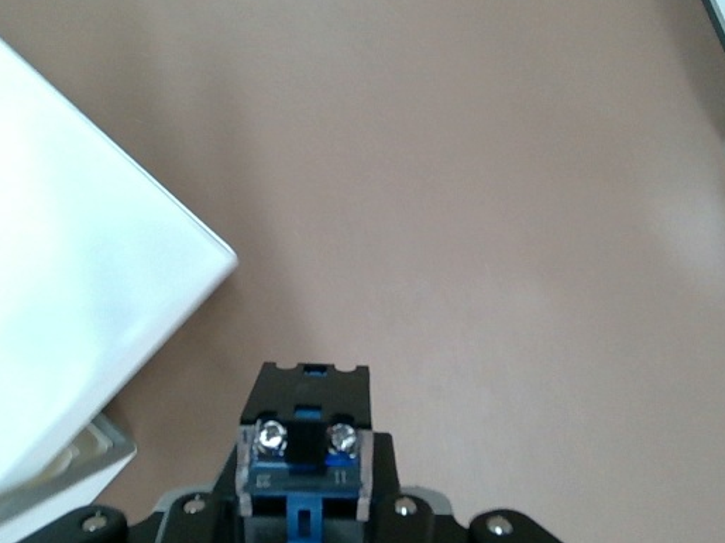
| the spot at (584, 344) distance to camera (meters) | 0.462 |
| the spot at (397, 365) observed depth (meters) | 0.458 |
| camera depth of the spot at (543, 95) (meters) | 0.488 |
| deeper object, the spot at (185, 387) vs the spot at (10, 192) | spot at (185, 387) |
| camera range to the spot at (491, 364) (meters) | 0.459 |
